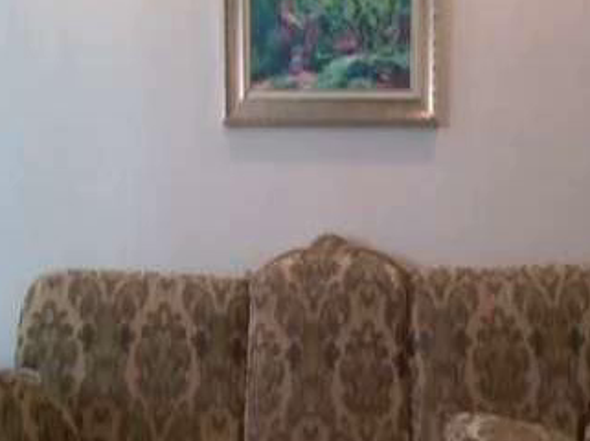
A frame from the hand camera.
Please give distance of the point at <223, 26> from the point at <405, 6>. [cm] 68.0 cm
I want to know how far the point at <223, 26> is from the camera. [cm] 235.0 cm
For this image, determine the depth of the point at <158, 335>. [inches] 78.9 in
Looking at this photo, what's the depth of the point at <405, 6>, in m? 2.276 m
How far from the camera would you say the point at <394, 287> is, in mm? 1976 mm
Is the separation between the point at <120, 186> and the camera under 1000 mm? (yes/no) No
